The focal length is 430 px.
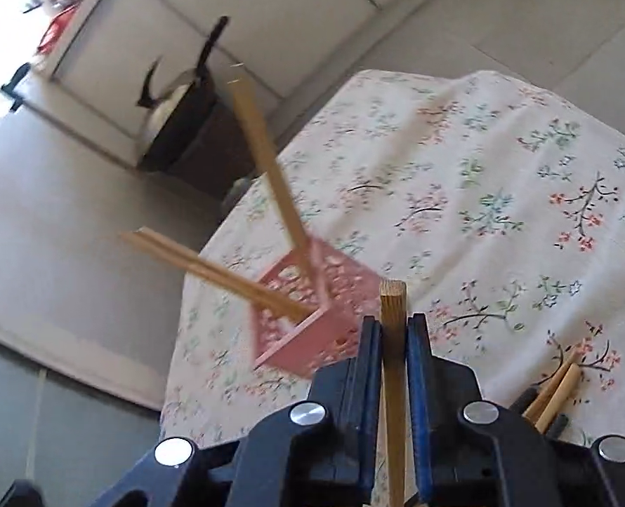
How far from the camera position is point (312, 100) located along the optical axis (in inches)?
51.88

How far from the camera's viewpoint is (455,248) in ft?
1.063

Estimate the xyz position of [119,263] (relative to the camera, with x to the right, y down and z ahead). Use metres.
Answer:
(-0.449, 0.028, 0.932)

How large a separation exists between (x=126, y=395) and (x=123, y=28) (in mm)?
993

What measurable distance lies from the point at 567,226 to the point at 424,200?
143 mm

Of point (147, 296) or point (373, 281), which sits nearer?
point (373, 281)

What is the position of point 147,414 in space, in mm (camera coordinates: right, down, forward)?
(-269, 253, 619)

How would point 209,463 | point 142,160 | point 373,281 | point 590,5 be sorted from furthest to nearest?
point 142,160, point 590,5, point 373,281, point 209,463

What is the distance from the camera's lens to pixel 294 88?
1280 mm

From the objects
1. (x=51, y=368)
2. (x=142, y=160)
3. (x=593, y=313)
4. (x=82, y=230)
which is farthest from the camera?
(x=142, y=160)

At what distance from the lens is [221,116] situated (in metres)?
1.064

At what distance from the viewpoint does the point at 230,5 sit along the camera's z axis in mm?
1066

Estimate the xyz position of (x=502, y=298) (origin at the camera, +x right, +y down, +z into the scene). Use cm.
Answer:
(12.9, 3.2, 27.5)

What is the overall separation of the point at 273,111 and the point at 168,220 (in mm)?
472

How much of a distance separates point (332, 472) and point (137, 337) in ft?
2.825

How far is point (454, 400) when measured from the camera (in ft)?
0.273

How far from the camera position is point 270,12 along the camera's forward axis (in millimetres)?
1101

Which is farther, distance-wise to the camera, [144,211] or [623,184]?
[144,211]

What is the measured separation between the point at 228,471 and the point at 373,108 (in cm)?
49.3

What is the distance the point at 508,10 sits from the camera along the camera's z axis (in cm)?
84.1

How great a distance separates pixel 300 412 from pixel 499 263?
24.8cm

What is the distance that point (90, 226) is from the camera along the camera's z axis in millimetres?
926

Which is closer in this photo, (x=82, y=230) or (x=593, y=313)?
(x=593, y=313)
